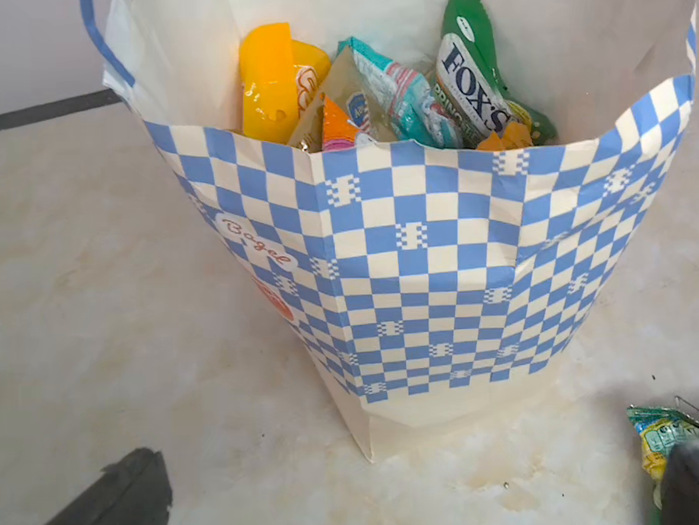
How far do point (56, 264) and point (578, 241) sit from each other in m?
0.46

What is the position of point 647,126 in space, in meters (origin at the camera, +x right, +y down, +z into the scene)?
(0.106, -0.045, 0.167)

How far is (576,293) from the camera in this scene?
0.25 meters

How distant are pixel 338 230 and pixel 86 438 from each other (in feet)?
1.05

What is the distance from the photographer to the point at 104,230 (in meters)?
0.51

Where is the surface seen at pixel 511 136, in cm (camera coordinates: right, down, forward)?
(11.8, -8.6, 35.2)

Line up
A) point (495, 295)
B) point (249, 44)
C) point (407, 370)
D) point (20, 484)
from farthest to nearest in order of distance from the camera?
point (20, 484)
point (249, 44)
point (407, 370)
point (495, 295)

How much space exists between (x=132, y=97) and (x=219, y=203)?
0.194 ft

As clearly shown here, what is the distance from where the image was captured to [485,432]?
0.38m

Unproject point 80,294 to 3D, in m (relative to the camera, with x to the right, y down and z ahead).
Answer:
(-0.226, 0.021, 0.478)

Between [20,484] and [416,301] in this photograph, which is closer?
[416,301]

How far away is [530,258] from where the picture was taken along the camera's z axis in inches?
8.24

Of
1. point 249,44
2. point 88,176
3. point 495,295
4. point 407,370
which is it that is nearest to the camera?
point 495,295

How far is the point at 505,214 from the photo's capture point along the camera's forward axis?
18.5 centimetres

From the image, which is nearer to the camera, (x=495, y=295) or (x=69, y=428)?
(x=495, y=295)

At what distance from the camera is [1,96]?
0.61 metres

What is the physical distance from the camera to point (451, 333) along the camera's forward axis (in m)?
0.25

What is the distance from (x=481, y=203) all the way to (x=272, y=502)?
0.914 ft

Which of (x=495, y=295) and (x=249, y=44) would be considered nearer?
(x=495, y=295)

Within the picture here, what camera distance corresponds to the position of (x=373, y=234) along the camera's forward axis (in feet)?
0.63

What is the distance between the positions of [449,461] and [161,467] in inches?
11.98

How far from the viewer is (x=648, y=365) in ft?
1.27

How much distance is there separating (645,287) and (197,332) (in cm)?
37.5
